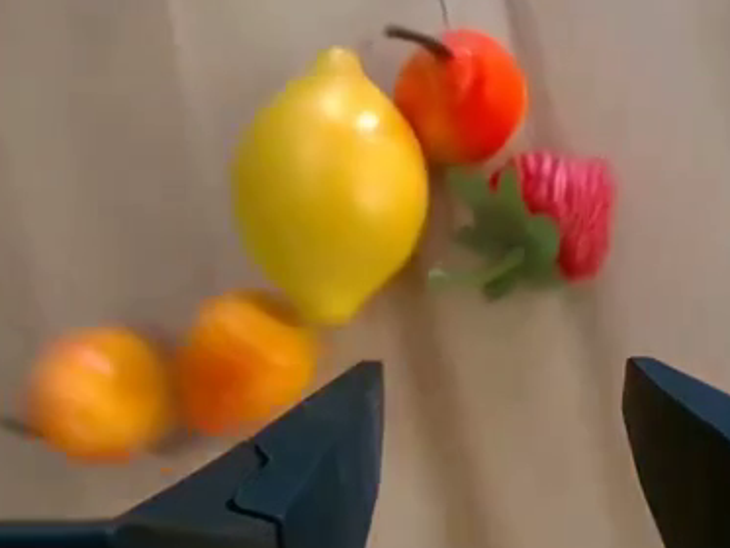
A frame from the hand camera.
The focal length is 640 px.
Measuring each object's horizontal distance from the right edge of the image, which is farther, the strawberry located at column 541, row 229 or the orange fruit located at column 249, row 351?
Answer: the orange fruit
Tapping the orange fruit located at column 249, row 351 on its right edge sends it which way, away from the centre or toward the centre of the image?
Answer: away from the centre
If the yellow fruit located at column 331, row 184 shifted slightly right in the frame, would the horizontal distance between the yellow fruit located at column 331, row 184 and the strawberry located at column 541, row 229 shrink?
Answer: yes
